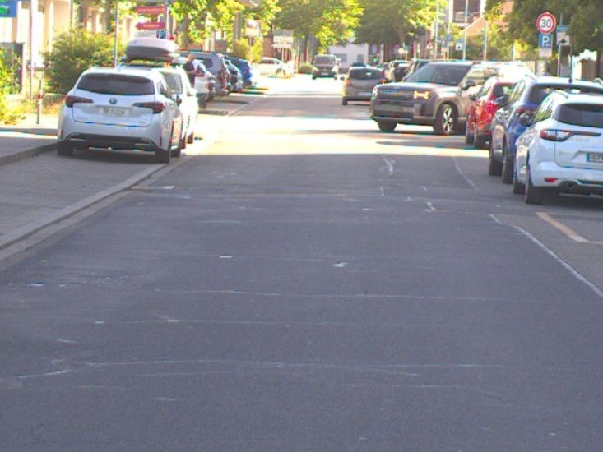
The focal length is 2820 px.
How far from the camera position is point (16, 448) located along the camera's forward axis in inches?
457

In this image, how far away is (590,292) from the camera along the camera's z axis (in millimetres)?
20211

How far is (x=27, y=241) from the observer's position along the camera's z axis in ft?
78.3

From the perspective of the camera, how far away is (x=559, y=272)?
2228 cm

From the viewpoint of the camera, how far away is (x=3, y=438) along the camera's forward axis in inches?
467

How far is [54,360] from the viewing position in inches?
582

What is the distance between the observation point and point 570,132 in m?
34.7

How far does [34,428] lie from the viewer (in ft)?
39.6
